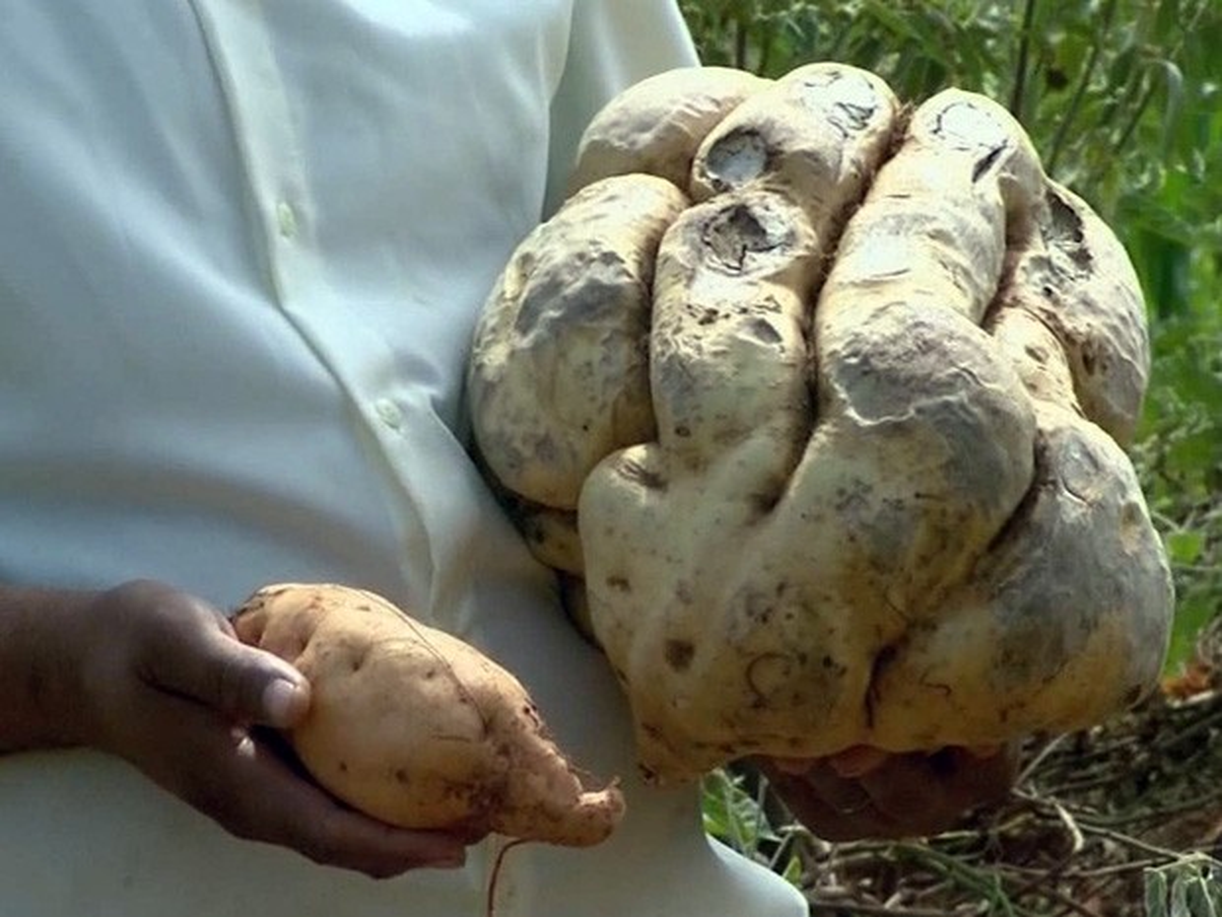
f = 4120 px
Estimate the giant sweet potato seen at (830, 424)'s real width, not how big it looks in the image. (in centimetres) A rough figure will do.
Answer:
Something like 26 cm.
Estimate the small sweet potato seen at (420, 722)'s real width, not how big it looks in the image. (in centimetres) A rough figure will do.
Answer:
Something like 8 cm.
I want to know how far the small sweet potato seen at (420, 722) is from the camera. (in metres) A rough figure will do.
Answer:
Estimated at 1.60 m.
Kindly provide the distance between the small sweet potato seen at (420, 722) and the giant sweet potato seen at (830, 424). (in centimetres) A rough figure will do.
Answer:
Straight line: 20 cm.
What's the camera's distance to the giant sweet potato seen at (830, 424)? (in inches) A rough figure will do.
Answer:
65 in.
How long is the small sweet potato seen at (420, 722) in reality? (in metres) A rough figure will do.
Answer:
Looks like 0.17 m.
